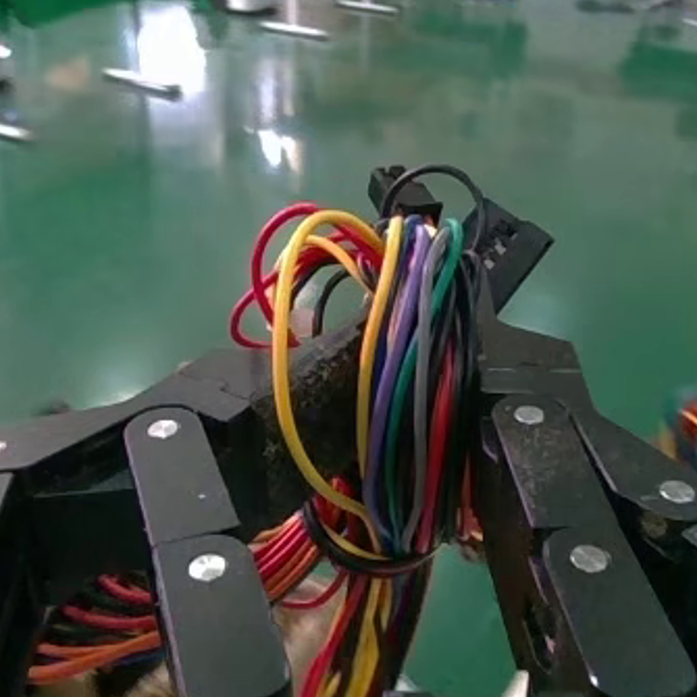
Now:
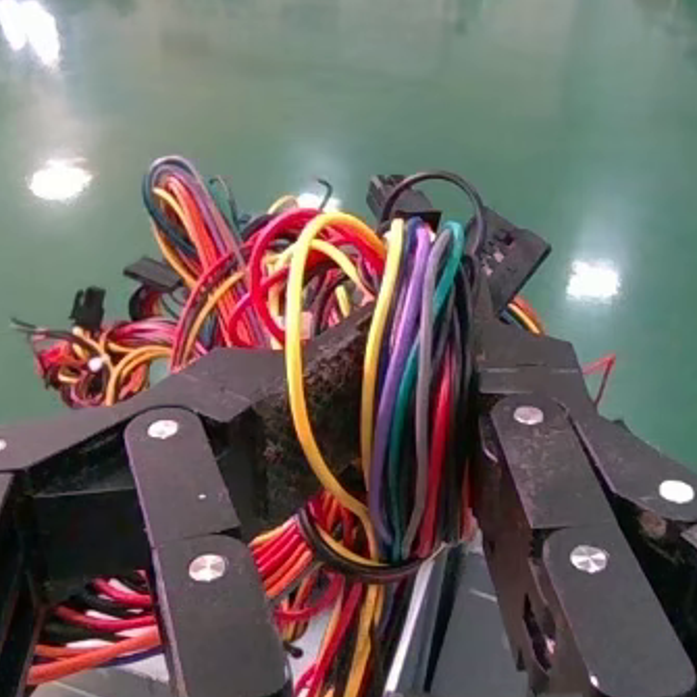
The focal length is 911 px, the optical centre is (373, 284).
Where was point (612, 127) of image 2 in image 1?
out of view
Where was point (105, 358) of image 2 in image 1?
hidden
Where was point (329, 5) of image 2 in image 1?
[571, 152]
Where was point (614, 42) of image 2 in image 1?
out of view
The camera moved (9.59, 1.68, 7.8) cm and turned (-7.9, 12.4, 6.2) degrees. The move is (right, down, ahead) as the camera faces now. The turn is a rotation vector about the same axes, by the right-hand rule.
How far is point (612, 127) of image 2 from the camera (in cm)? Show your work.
Match in image 1: out of view, so can't triangulate
Depth ≈ 299.0 cm
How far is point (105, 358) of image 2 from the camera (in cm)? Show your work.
Match in image 1: hidden, so can't triangulate
Depth ≈ 41.7 cm
